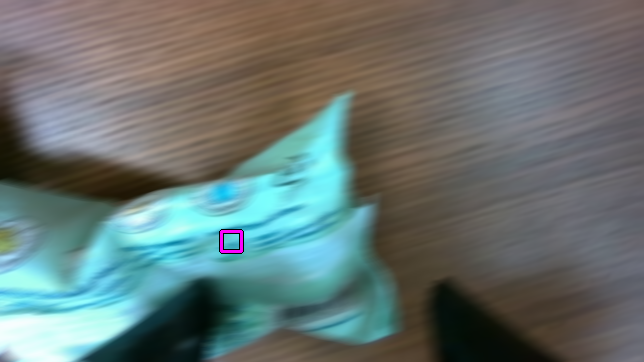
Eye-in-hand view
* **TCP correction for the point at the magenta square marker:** 2 cm to the left; 2 cm up
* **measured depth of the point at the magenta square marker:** 8 cm
